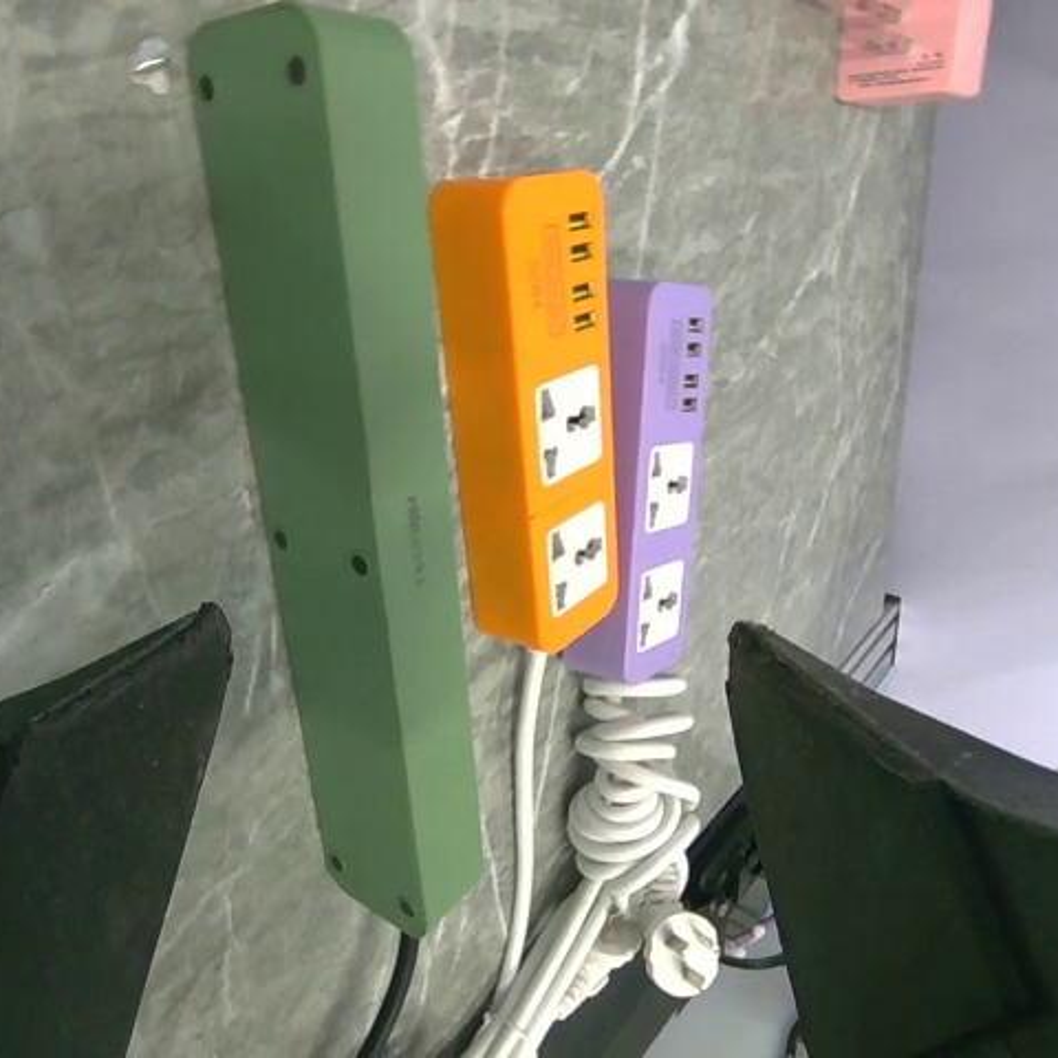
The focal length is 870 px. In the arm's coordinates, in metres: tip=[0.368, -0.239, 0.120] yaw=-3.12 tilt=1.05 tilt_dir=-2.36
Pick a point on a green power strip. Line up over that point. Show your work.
Green power strip: at (305, 89)
Going straight down, the gripper lands at: (157, 539)
Error right in the image ≈ 0.016 m
Error up in the image ≈ 0.100 m
Image right, in the arm's axes = (cos(yaw), sin(yaw)) = (cos(-3.12), sin(-3.12)) = (-1.000, -0.022)
Image up, in the arm's axes = (-sin(yaw), cos(yaw)) = (0.022, -1.000)
Move = error right * image right + error up * image up = 0.016 * (-1.000, -0.022) + 0.100 * (0.022, -1.000) = (-0.014, -0.100) m
Target = tip + move = (0.368, -0.239) + (-0.014, -0.100) = (0.354, -0.339) m
Length of the move = sqrt((-0.014)^2 + (-0.100)^2) = 0.101 m
Already lined up (within 0.02 m)? 0.101 >= 0.02, so no
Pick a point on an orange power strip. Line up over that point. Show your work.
Orange power strip: at (521, 243)
Going straight down, the gripper lands at: (157, 539)
Error right in the image ≈ 0.101 m
Error up in the image ≈ 0.076 m
Image right, in the arm's axes = (cos(yaw), sin(yaw)) = (cos(-3.12), sin(-3.12)) = (-1.000, -0.022)
Image up, in the arm's axes = (-sin(yaw), cos(yaw)) = (0.022, -1.000)
Move = error right * image right + error up * image up = 0.101 * (-1.000, -0.022) + 0.076 * (0.022, -1.000) = (-0.099, -0.078) m
Target = tip + move = (0.368, -0.239) + (-0.099, -0.078) = (0.269, -0.317) m
Length of the move = sqrt((-0.099)^2 + (-0.078)^2) = 0.126 m
Already lined up (within 0.02 m)? 0.126 >= 0.02, so no
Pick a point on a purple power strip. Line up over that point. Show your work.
Purple power strip: at (662, 320)
Going straight down, the gripper lands at: (157, 539)
Error right in the image ≈ 0.184 m
Error up in the image ≈ 0.055 m
Image right, in the arm's axes = (cos(yaw), sin(yaw)) = (cos(-3.12), sin(-3.12)) = (-1.000, -0.022)
Image up, in the arm's axes = (-sin(yaw), cos(yaw)) = (0.022, -1.000)
Move = error right * image right + error up * image up = 0.184 * (-1.000, -0.022) + 0.055 * (0.022, -1.000) = (-0.183, -0.059) m
Target = tip + move = (0.368, -0.239) + (-0.183, -0.059) = (0.185, -0.298) m
Length of the move = sqrt((-0.183)^2 + (-0.059)^2) = 0.192 m
Already lined up (within 0.02 m)? 0.192 >= 0.02, so no
